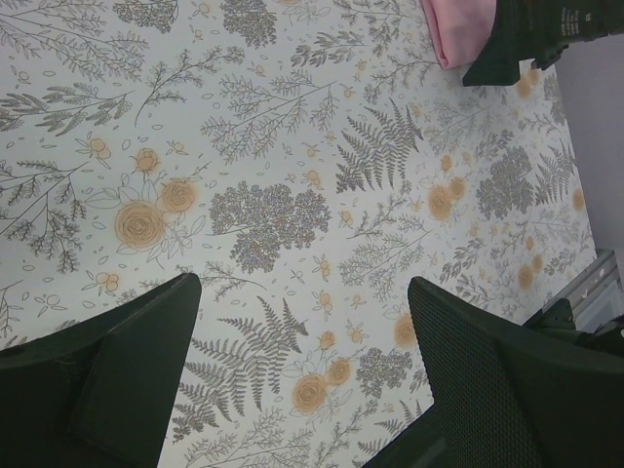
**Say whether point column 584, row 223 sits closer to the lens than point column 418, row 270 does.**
no

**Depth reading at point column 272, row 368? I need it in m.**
0.377 metres, roughly.

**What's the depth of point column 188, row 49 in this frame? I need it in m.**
It's 0.344 metres away.

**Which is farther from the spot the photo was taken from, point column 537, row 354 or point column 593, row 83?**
It's point column 593, row 83.

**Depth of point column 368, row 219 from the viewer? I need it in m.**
0.441 metres from the camera.

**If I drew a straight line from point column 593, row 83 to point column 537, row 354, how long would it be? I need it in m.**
Around 0.777 metres, point to point.

